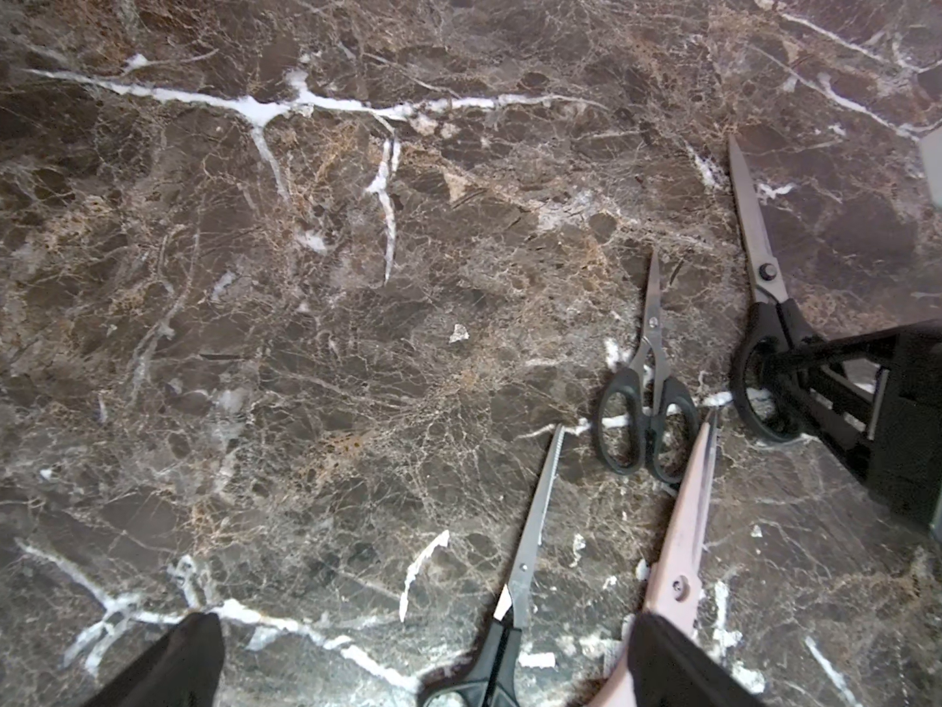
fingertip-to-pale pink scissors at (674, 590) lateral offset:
right: 12.4 cm
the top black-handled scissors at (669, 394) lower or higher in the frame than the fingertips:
higher
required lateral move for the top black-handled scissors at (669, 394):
right
